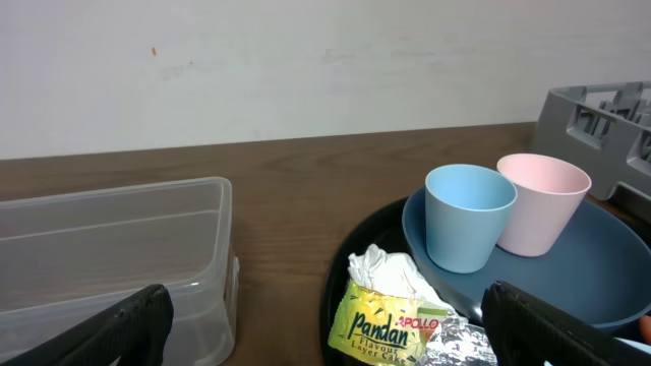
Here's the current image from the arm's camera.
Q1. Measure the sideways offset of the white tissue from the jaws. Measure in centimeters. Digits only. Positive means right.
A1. 4.7

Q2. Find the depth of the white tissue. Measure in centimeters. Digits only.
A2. 27.2

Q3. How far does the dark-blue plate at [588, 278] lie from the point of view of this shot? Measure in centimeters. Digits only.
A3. 29.7

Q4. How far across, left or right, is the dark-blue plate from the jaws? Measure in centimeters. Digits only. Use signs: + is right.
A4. 23.7

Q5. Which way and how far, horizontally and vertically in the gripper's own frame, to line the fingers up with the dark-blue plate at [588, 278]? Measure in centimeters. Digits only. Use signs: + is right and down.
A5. (23.7, 13.6)

